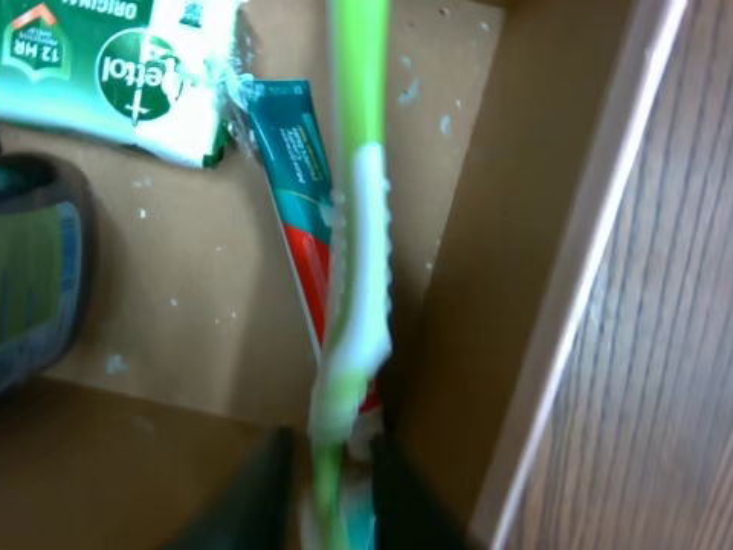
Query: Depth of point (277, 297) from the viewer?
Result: The camera is 19.7 centimetres from point (277, 297).
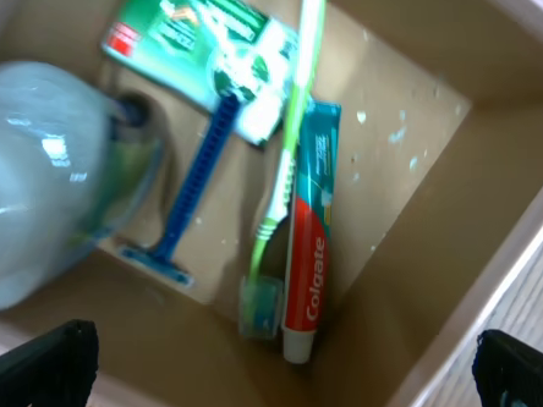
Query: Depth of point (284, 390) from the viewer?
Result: The camera is 19.9 centimetres from point (284, 390).
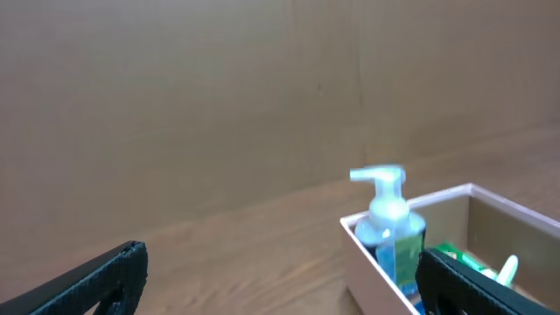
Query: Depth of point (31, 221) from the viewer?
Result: The camera is 55.5 centimetres from point (31, 221).
